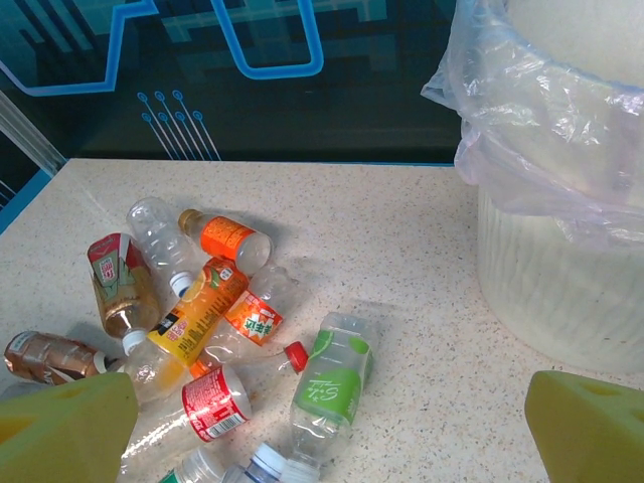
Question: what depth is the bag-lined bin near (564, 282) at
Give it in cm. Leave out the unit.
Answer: 27.3

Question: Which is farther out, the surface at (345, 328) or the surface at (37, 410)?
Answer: surface at (345, 328)

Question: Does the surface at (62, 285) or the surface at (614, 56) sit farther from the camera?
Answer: surface at (62, 285)

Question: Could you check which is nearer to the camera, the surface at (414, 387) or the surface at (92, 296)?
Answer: surface at (414, 387)

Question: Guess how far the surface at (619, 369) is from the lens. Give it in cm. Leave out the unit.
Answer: 35.3

